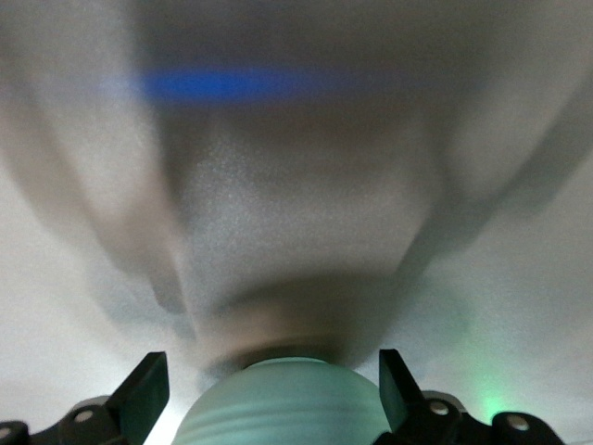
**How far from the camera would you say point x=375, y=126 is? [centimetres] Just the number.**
8.9

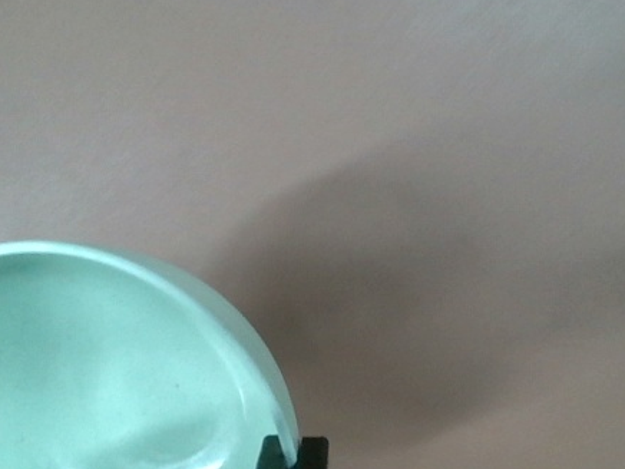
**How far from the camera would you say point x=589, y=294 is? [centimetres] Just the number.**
25.0

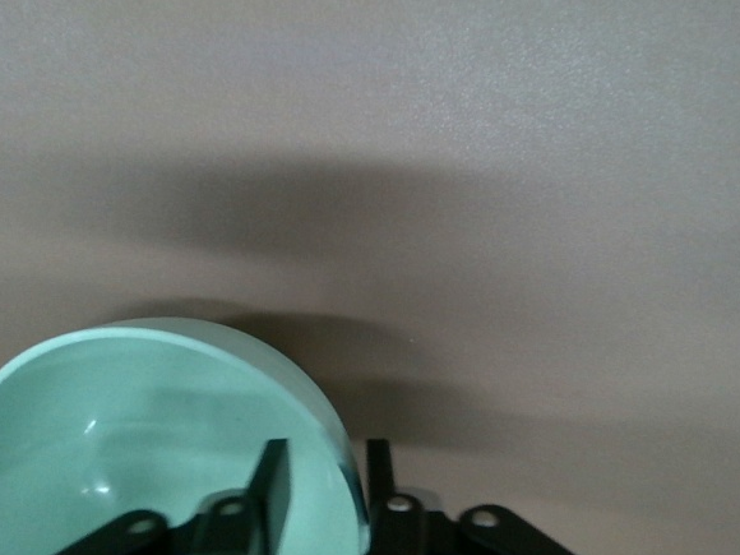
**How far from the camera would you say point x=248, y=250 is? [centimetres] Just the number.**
18.0

